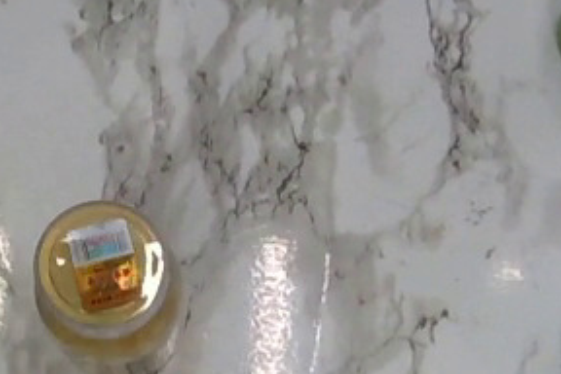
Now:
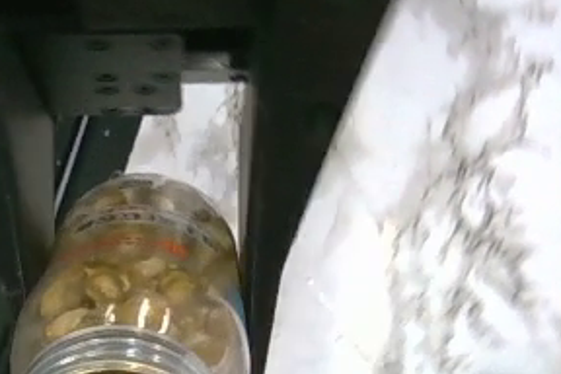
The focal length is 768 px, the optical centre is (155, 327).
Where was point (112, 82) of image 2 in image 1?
moved
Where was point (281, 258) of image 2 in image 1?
moved
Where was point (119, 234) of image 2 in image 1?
moved
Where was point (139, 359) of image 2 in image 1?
moved
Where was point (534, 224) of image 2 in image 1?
out of view
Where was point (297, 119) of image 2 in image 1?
moved
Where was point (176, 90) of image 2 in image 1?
out of view
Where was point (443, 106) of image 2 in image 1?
out of view
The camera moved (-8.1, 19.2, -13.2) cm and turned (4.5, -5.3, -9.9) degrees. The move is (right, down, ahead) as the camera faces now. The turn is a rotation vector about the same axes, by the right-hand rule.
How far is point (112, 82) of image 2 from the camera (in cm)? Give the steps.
In image 1: it moved, so can't triangulate
Depth by eye: about 19.5 cm
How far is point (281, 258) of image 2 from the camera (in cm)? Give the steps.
In image 1: it moved, so can't triangulate
Depth by eye: about 17.5 cm
